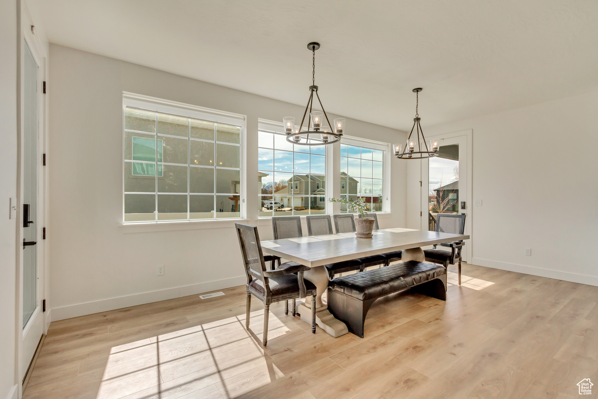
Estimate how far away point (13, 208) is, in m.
1.554
